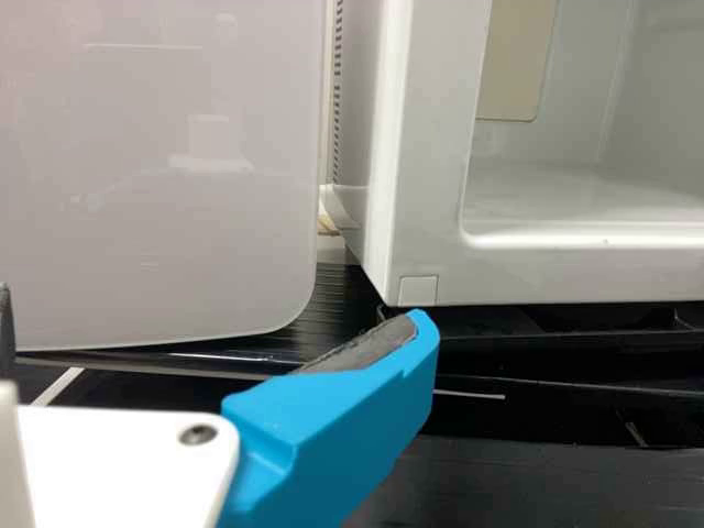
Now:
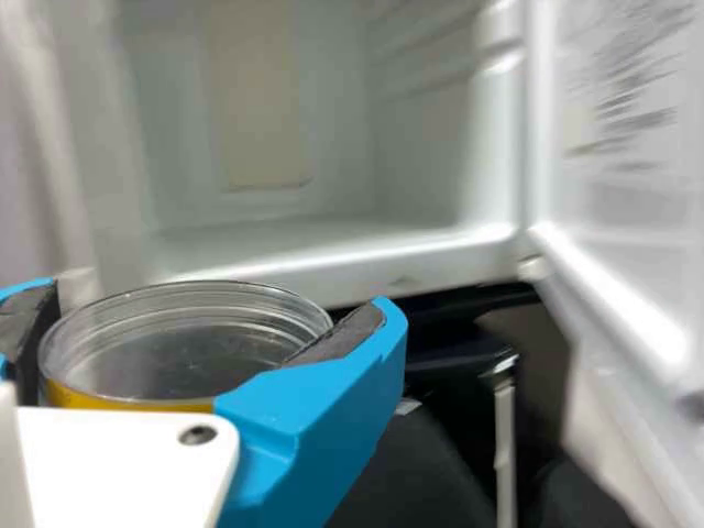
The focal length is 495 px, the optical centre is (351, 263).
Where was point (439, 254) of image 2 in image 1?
out of view
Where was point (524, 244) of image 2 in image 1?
out of view
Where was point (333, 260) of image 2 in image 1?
[664, 246]
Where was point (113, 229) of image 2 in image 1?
[432, 175]
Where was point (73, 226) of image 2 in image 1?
[387, 164]
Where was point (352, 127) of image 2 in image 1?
[609, 63]
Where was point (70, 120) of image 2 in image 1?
[420, 30]
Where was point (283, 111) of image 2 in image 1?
[531, 35]
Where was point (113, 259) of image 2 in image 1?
[423, 210]
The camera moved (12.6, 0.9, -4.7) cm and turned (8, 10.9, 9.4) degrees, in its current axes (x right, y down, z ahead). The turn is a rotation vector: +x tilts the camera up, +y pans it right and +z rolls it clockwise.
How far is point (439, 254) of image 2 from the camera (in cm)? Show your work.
Match in image 1: out of view, so can't triangulate
Depth by eye ≈ 35.7 cm
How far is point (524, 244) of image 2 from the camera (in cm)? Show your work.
Match in image 1: out of view, so can't triangulate
Depth by eye ≈ 37.1 cm
